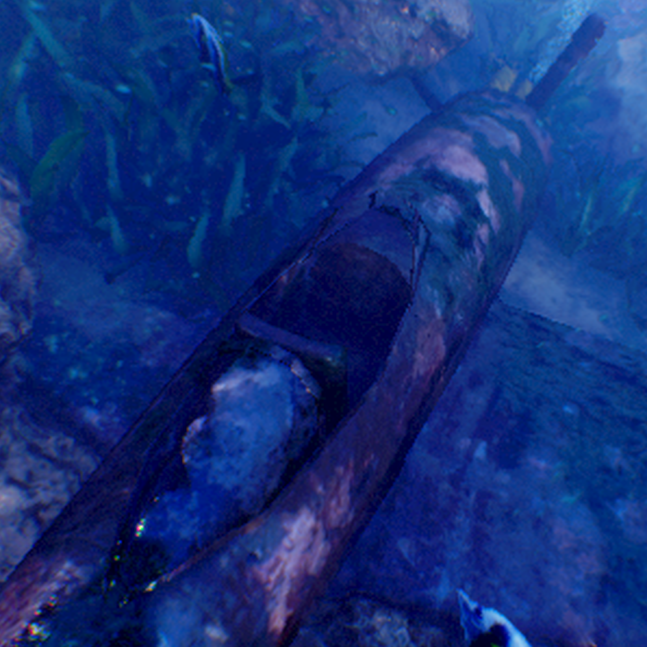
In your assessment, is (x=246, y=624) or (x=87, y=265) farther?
(x=87, y=265)

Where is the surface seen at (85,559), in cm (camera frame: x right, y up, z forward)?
(-75, -77, 245)

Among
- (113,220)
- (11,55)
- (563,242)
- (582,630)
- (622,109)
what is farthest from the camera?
(622,109)

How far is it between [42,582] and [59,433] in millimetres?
1944

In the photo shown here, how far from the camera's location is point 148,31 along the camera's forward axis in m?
5.56

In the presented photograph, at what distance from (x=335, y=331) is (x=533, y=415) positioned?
163 centimetres

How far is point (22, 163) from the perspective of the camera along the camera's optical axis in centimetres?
456

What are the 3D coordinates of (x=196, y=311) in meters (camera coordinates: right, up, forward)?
(-0.86, 0.09, 5.13)

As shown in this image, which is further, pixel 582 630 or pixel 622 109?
pixel 622 109

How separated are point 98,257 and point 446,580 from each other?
10.5 feet

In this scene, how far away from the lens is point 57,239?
5.15m

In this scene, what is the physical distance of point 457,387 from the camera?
504 centimetres

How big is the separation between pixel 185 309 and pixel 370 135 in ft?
8.98

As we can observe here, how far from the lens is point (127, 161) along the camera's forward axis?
536 cm

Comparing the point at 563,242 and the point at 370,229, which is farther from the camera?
the point at 563,242

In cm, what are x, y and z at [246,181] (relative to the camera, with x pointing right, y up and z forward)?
(-60, 120, 595)

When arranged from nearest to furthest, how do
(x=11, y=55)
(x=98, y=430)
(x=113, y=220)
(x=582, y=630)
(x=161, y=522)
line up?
(x=161, y=522) < (x=582, y=630) < (x=98, y=430) < (x=113, y=220) < (x=11, y=55)

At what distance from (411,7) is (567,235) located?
278 cm

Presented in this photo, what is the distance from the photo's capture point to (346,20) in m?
6.83

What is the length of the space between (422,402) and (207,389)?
116cm

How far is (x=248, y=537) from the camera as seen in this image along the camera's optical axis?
8.65 ft

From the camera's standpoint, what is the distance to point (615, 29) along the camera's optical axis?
10792 mm

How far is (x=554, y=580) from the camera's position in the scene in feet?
13.1
